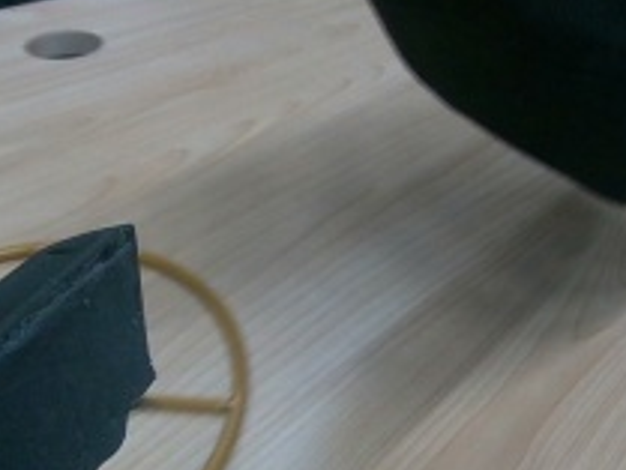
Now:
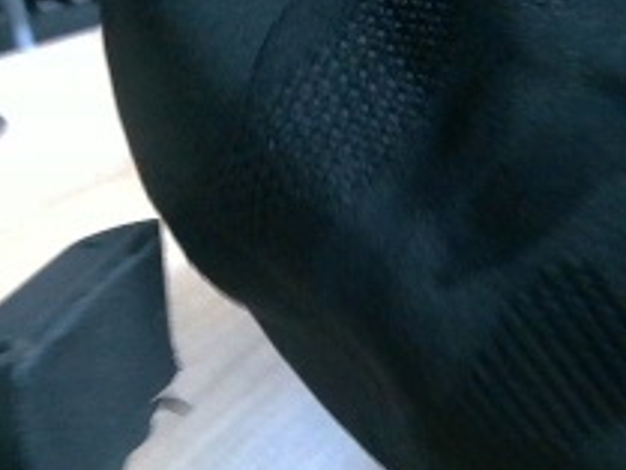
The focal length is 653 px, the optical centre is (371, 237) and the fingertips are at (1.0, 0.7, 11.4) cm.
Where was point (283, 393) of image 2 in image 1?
[364, 243]
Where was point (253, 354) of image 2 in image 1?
[339, 214]
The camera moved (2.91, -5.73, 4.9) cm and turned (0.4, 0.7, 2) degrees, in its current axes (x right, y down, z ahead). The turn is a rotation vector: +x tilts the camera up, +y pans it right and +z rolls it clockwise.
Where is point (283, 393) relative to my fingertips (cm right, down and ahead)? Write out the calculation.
Same point in image 1: (364, 243)
Lens distortion: small
Without the rotation = (364, 243) rotated by (-0.4, -0.7, -2) degrees = (356, 248)
Parallax in y = 248 − 393 = -145 px
Pixels from centre = 248 − 237 = 11 px
Depth = (focal length × move down − pixels from centre × move ahead) / parallax = (653 × (-5.73) − 11 × 4.9) / (-145) = (-3741.69 − 53.9) / (-145) = -3795.59 / (-145) = 26.2 cm
Right of the camera = (x − centre x) × depth / focal length = (283 − 371) × 26.2 / 653 = -3.5 cm
Down from the camera = (y − centre y) × depth / focal length = (393 − 237) × 26.2 / 653 = 6.3 cm
From the fingertips = (right, down, depth) − fingertips = (-3.5, 6.3, 26.2) − (1.0, 0.7, 11.4) = (-4.5, 5.6, 14.8) cm
Would the fingertips close on that exact spot? no
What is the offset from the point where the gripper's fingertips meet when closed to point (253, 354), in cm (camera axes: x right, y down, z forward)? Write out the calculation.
Same point in image 1: (339, 214)
Lens distortion: small
Without the rotation = (339, 214) rotated by (-0.4, -0.7, -2) degrees = (330, 220)
Parallax in y = 220 − 354 = -134 px
Pixels from centre = 220 − 237 = -17 px
Depth = (focal length × move down − pixels from centre × move ahead) / parallax = (653 × (-5.73) − (-17) × 4.9) / (-134) = (-3741.69 − (-83.3)) / (-134) = -3658.39 / (-134) = 27.3 cm
Right of the camera = (x − centre x) × depth / focal length = (253 − 371) × 27.3 / 653 = -4.9 cm
Down from the camera = (y − centre y) × depth / focal length = (354 − 237) × 27.3 / 653 = 4.9 cm
From the fingertips = (right, down, depth) − fingertips = (-4.9, 4.9, 27.3) − (1.0, 0.7, 11.4) = (-5.9, 4.2, 15.9) cm
Would the fingertips close on that exact spot? no
